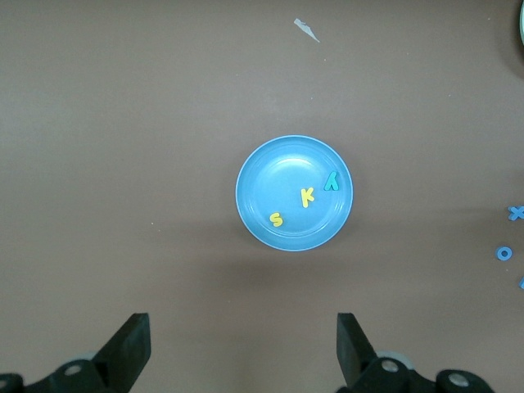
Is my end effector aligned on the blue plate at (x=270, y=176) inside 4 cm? no
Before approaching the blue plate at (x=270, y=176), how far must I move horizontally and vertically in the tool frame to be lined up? 0.02 m to the right and 0.07 m up
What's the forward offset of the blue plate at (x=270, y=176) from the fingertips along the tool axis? 0.39 m
